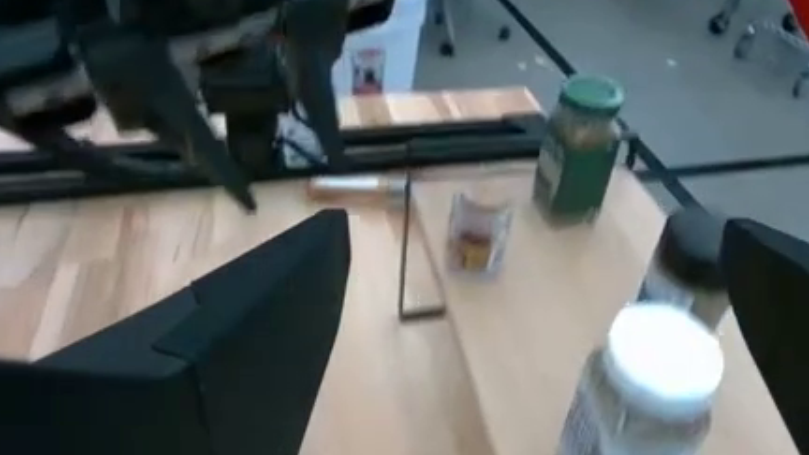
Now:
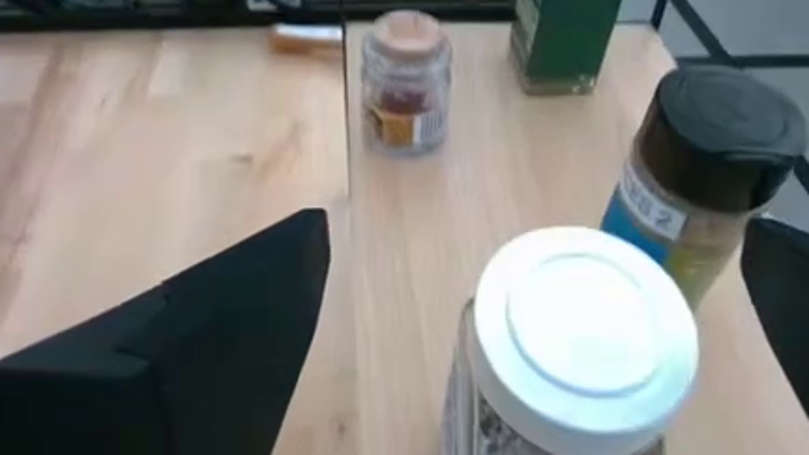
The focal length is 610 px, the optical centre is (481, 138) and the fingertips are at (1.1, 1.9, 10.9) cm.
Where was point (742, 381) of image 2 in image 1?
[735, 410]
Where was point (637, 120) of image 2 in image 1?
[644, 239]
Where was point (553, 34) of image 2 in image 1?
[572, 185]
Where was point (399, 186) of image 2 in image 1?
[482, 303]
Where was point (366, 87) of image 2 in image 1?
[451, 231]
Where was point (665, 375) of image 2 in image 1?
[708, 372]
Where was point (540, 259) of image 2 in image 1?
[638, 322]
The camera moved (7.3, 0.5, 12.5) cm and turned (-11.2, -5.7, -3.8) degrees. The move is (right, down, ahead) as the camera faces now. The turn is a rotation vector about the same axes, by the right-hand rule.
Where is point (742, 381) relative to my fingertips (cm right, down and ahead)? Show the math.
In image 1: (735, 410)
Lens distortion: small
Without the rotation = (735, 410) rotated by (11.2, 5.7, 3.8) degrees = (775, 303)
Disparity in y = 303 - 381 = -78 px
Pixels from centre = 303 - 138 = 165 px
Depth = (focal length * move down - pixels from centre * move ahead) / disparity = (610 * 0.5 - 165 * 12.5) / (-78) = (305 - 2062.5) / (-78) = -1757.5 / (-78) = 22.5 cm
Right of the camera ≈ 9.8 cm
Down from the camera ≈ 9.1 cm
Offset = (right, down, depth) - fingertips = (9.8, 9.1, 22.5) - (1.1, 1.9, 10.9) = (8.7, 7.2, 11.6) cm
Between the fingers? no
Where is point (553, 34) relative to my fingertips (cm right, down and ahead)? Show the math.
In image 1: (572, 185)
Lens distortion: small
Without the rotation = (572, 185) rotated by (11.2, 5.7, 3.8) degrees = (636, 73)
Disparity in x = 636 - 553 = 83 px
Pixels from centre = 636 - 481 = 155 px
Depth = (focal length * move right - pixels from centre * move ahead) / disparity = (610 * 7.3 - 155 * 12.5) / 83 = (4453 - 1937.5) / 83 = 2515.5 / 83 = 30.3 cm
Right of the camera = (x - centre x) * depth / focal length = (553 - 481) * 30.3 / 610 = 3.6 cm
Down from the camera = (y - centre y) * depth / focal length = (34 - 138) * 30.3 / 610 = -5.2 cm
Offset = (right, down, depth) - fingertips = (3.6, -5.2, 30.3) - (1.1, 1.9, 10.9) = (2.5, -7.1, 19.4) cm
Between the fingers? no
